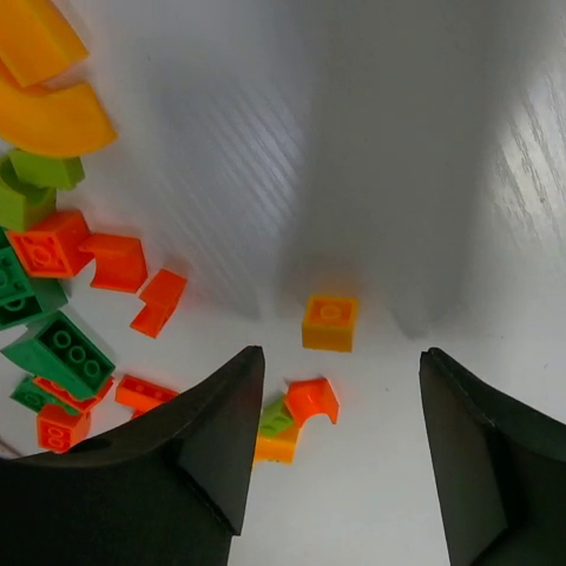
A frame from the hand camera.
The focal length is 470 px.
(1) Scanning the photo from left to right, which object comes up first: the green brick near 35,170 or the tiny orange plastic brick near 329,323?
Solution: the green brick
(2) Trimming the picture from its right side, which would disappear sooner: the tiny orange plastic brick near 329,323 or the green brick near 35,170?
Solution: the tiny orange plastic brick
(3) Moving your eyes downward from the top of the picture, which do you hit first: the green brick near 35,170 or the tiny orange plastic brick near 329,323?
Solution: the green brick
